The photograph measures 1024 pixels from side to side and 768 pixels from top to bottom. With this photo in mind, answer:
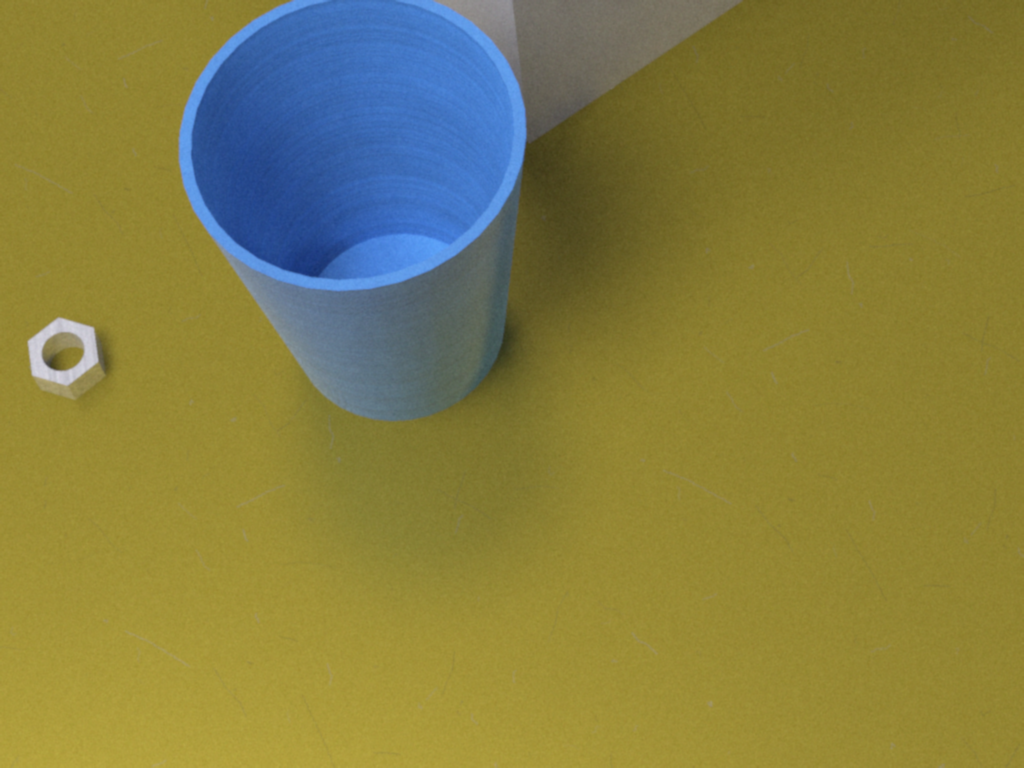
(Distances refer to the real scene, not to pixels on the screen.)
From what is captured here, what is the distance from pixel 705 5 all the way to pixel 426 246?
0.113 metres

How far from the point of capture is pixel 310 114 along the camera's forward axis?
2.187 ft

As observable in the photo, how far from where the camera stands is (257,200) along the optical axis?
0.668 metres

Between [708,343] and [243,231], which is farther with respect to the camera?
[708,343]

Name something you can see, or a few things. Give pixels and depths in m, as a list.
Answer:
- cup (365,192): 0.703 m

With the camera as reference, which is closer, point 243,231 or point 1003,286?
point 243,231

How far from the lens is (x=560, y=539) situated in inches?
26.89

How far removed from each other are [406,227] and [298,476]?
0.081 metres

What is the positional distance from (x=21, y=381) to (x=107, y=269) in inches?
1.67

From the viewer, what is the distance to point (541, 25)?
27.05 inches

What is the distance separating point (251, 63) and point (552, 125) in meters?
0.128

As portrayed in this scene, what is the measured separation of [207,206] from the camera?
61.4cm

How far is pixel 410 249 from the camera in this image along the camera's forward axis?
0.720 meters

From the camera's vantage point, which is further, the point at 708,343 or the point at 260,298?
the point at 708,343

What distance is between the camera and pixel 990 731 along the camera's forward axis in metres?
0.652

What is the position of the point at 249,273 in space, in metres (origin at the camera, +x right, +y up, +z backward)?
(-0.065, 0.027, -0.610)

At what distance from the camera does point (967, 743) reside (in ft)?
2.136

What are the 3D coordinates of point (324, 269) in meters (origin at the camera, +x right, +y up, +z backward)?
(-0.055, 0.034, -0.719)
